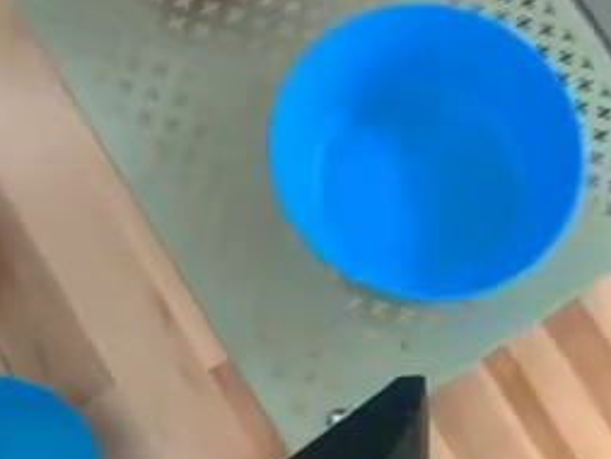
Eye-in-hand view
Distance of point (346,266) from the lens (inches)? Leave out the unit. 11.6
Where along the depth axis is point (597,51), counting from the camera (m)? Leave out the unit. 0.354
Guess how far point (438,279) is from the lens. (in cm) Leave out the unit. 32.0
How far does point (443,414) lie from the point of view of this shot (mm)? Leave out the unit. 446
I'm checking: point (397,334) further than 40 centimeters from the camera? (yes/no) No.
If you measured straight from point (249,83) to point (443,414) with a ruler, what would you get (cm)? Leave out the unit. 21.8
